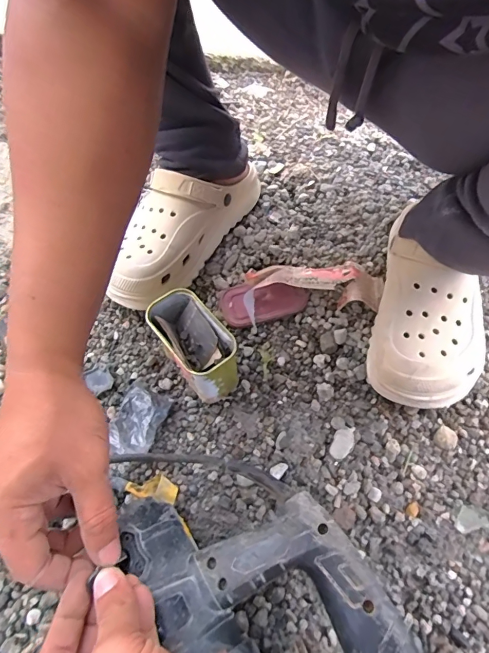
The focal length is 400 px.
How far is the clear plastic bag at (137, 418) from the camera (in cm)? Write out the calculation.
Opposite edges: (146, 388), (112, 454)
True size ≈ 7.7 cm
Apparent size = √((146 − 112)² + (454 − 388)²) = 74 px
Distance from the camera = focal length × true size / apparent size = 400 × 7.7 / 74 = 41.6 cm
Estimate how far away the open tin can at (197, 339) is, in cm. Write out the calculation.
Opposite edges: (164, 295), (233, 391)
True size ≈ 12.6 cm
Apparent size = √((233 − 164)² + (391 − 295)²) = 118 px
Distance from the camera = focal length × true size / apparent size = 400 × 12.6 / 118 = 42.7 cm
